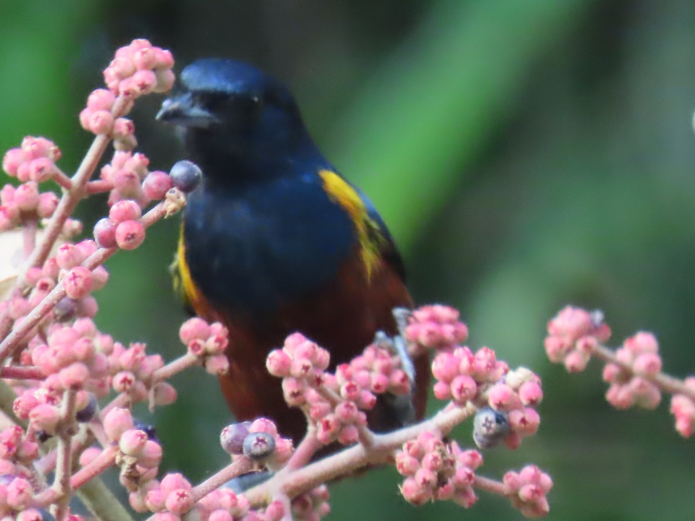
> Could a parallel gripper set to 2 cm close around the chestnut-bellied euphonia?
no
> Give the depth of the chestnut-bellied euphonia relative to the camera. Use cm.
~31.1 cm
